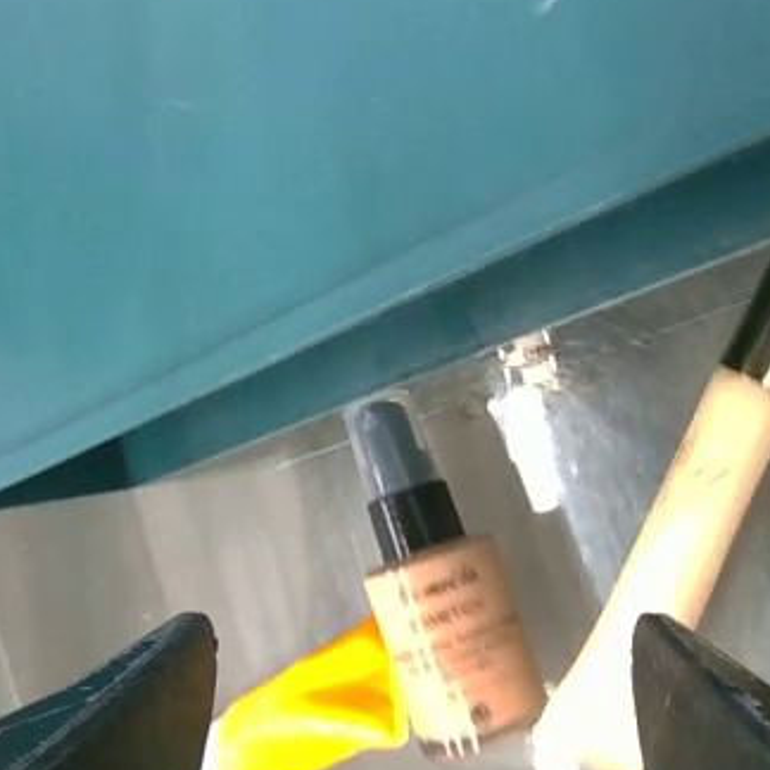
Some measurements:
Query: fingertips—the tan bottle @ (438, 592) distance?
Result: 0.095 m.
